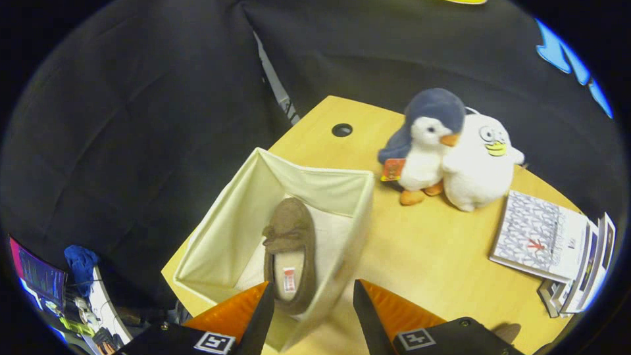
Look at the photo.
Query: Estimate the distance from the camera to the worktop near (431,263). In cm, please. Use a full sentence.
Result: The depth of the worktop near (431,263) is 31.7 centimeters.
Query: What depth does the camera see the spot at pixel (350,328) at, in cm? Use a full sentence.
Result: The spot at pixel (350,328) has a depth from the camera of 27.9 centimeters.
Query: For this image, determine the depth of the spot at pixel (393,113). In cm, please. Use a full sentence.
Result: The depth of the spot at pixel (393,113) is 58.5 centimeters.
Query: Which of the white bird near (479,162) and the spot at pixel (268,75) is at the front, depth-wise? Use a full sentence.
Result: In this photo, of the white bird near (479,162) and the spot at pixel (268,75), the one closer to the camera is the white bird near (479,162).
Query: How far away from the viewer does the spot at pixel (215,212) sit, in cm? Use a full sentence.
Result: Measured from the camera, the spot at pixel (215,212) is 29.2 centimeters away.
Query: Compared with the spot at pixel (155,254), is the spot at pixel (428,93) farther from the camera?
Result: No.
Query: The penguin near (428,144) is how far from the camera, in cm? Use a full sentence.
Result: Measured from the camera, the penguin near (428,144) is 29.7 centimeters away.
